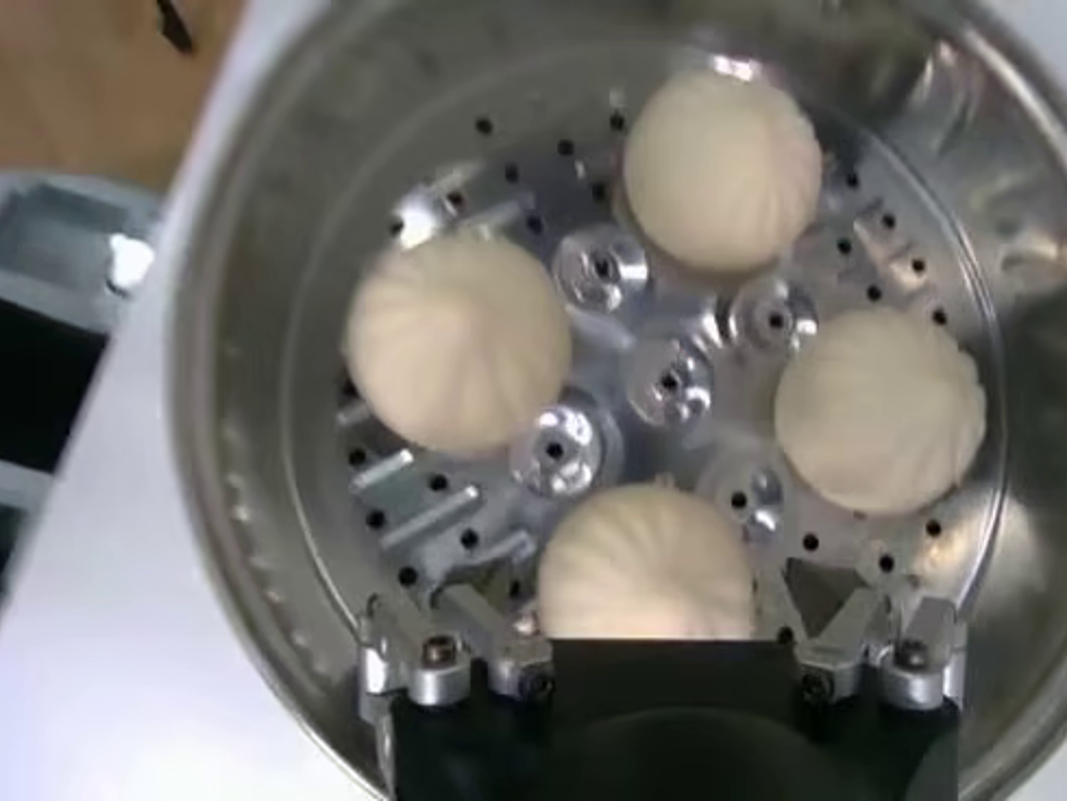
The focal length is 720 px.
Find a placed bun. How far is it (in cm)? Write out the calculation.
Location: (458, 316)
Endpoints: (356, 381), (563, 308)
Size in the image = sqrt((563 - 356)^2 + (381 - 308)^2) = 219 px
True size ≈ 7.4 cm
Distance from the camera = focal length * true size / size in the image = 720 * 7.4 / 219 = 24.3 cm
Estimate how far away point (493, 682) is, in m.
0.147
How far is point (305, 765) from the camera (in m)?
0.365
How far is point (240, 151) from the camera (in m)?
0.198
